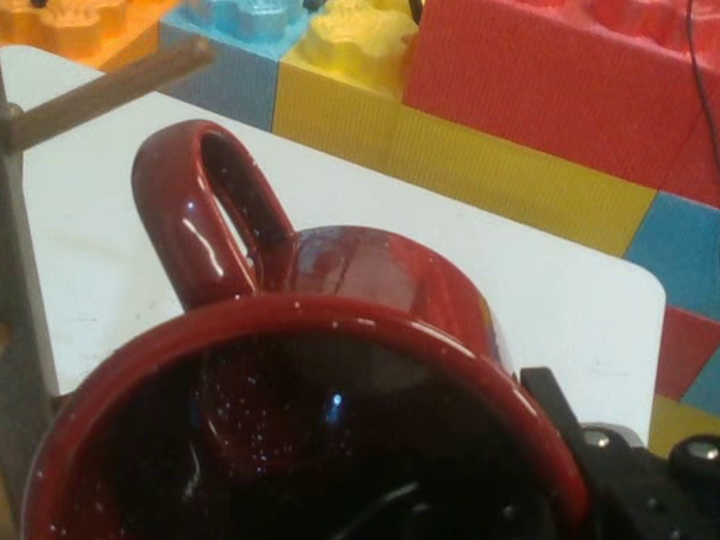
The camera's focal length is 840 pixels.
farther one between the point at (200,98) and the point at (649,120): The point at (200,98)
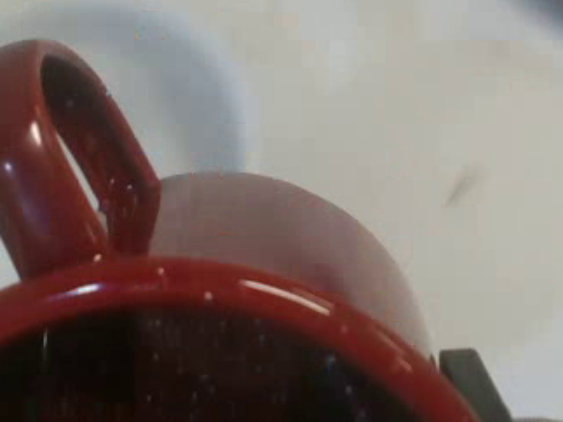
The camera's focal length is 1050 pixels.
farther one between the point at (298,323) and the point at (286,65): The point at (286,65)
